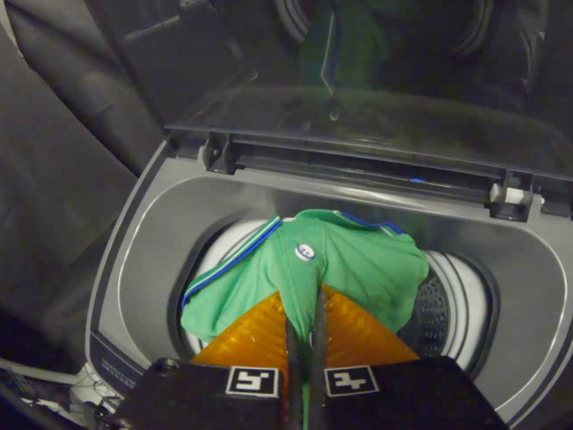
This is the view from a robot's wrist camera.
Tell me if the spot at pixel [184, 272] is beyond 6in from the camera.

Yes

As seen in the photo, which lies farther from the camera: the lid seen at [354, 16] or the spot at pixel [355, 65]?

spot at pixel [355, 65]

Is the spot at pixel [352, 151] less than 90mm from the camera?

No

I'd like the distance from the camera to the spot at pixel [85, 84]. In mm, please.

554

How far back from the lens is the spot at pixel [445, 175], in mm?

161

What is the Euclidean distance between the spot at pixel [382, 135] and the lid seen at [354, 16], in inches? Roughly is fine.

4

